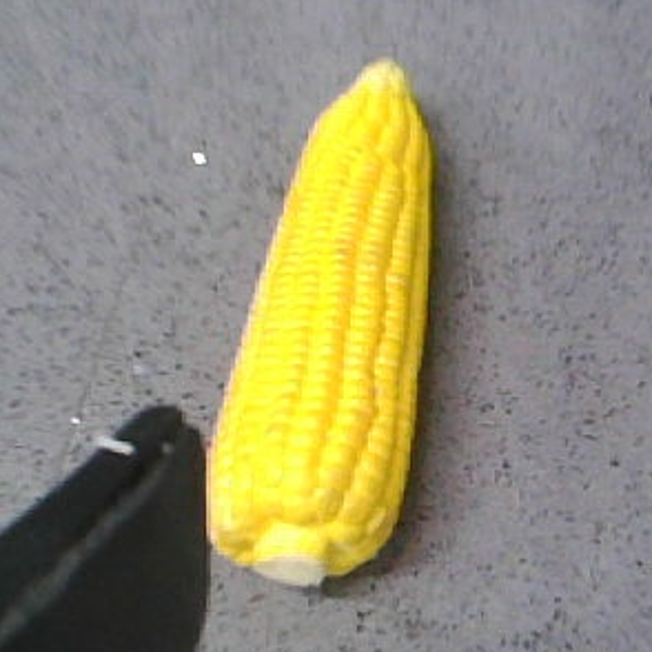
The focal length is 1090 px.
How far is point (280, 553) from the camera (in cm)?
25.7
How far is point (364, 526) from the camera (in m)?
0.26
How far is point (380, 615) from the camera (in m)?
0.28
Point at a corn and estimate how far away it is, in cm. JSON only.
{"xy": [309, 464], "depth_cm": 25.7}
